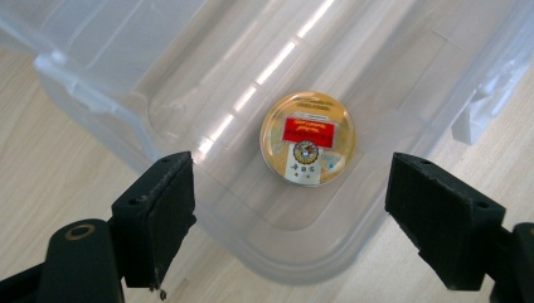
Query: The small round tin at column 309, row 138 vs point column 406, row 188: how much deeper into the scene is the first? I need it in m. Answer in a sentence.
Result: The depth gap between point column 406, row 188 and the farther small round tin at column 309, row 138 is 0.110 m.
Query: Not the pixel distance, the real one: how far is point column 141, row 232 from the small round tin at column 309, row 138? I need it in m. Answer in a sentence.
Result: A straight line from point column 141, row 232 to the small round tin at column 309, row 138 would be 0.151 m long.
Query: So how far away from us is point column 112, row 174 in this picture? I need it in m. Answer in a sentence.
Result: The estimated depth of point column 112, row 174 from the camera is 0.232 m.
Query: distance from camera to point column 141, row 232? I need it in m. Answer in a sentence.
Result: Point column 141, row 232 sits 0.066 m from the camera.
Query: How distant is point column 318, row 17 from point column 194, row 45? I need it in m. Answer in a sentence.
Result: A string stretched from point column 194, row 45 to point column 318, row 17 would measure 0.112 m.
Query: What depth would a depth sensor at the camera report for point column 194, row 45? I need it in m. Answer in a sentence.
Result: The depth of point column 194, row 45 is 0.244 m.
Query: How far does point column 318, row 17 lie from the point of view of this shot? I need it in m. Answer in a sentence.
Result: Point column 318, row 17 has a depth from the camera of 0.240 m.
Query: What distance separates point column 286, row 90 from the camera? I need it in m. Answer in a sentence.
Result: In camera coordinates, point column 286, row 90 has a depth of 0.233 m.
